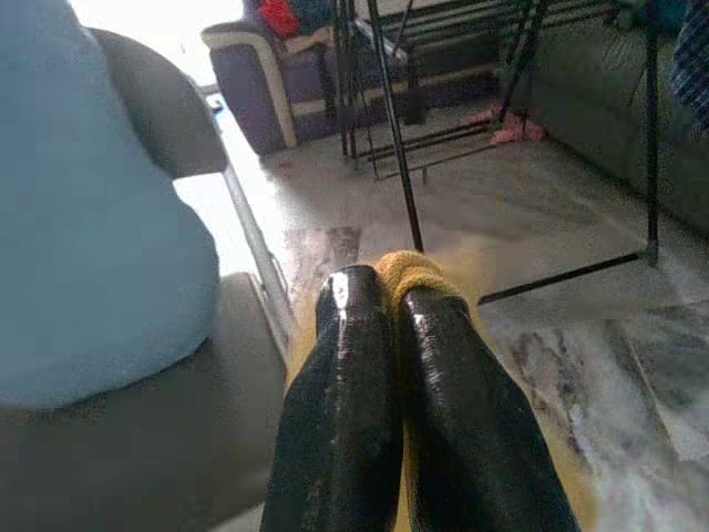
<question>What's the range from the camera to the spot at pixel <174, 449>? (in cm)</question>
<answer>Roughly 42.1 centimeters.</answer>
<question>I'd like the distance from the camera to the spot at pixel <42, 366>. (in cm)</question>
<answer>The depth is 43.5 centimeters.</answer>
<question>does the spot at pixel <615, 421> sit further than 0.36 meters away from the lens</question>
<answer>Yes.</answer>
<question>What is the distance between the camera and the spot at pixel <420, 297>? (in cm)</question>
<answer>I'd estimate 8.1 centimeters.</answer>
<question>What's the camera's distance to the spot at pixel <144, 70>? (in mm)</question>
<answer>Somewhere near 464 millimeters.</answer>
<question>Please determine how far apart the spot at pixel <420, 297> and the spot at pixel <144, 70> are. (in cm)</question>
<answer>Best guess: 49.3 centimeters.</answer>
